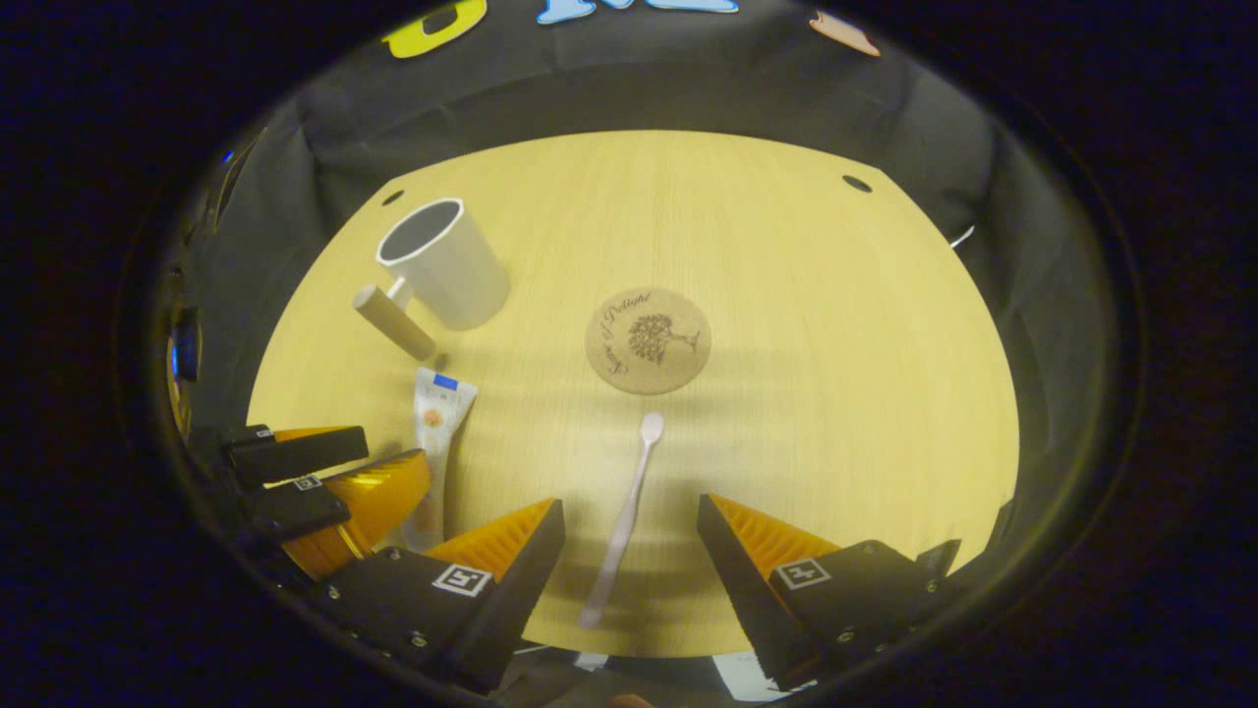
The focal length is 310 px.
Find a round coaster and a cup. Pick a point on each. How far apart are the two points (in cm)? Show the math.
Round coaster: pixel (649, 332), depth ≈ 20.1 cm
Cup: pixel (434, 254), depth ≈ 14.5 cm
Offset across the image ≈ 13.3 cm
Depth offset = 20.1 - 14.5 = 5.6 cm
Straight-line distance = √(offset across the image² + depth offset²) = √(13.3² + 5.6²) = 14.4 cm
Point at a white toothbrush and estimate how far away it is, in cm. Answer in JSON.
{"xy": [653, 421], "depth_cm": 17.8}
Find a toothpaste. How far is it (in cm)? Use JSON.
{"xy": [443, 394], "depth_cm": 17.7}
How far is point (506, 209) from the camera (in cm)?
28.6
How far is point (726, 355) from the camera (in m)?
0.195
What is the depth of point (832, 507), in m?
0.144
